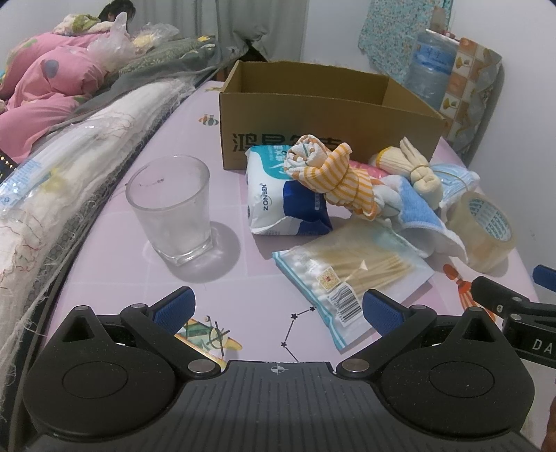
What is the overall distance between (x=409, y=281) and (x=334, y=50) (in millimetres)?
2538

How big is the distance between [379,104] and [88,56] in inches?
28.88

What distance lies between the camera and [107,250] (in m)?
0.225

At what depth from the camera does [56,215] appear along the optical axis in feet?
0.654

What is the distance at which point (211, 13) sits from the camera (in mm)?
1900

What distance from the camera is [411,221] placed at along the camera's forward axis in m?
0.227

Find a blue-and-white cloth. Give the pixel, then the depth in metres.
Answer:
(417, 212), 0.227 metres

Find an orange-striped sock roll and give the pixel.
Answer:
(333, 177)

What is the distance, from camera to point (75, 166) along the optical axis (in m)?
0.237

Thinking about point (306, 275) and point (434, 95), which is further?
point (434, 95)

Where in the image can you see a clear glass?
[173, 208]

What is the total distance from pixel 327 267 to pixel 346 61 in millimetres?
2552

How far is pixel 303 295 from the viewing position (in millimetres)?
212

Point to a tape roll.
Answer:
(487,229)

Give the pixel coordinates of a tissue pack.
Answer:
(278, 201)

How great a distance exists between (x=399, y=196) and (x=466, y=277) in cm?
12.4

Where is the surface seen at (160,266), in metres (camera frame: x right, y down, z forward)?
(-0.109, 0.034, 0.220)

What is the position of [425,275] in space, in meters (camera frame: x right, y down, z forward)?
(0.148, 0.046, 0.230)

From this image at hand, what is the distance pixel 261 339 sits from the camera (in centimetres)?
18.3

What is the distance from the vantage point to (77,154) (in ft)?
0.791

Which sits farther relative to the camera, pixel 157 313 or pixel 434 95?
pixel 434 95

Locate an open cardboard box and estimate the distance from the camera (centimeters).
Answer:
(312, 115), 26.0 centimeters

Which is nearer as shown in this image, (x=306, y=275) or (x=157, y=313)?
(x=157, y=313)
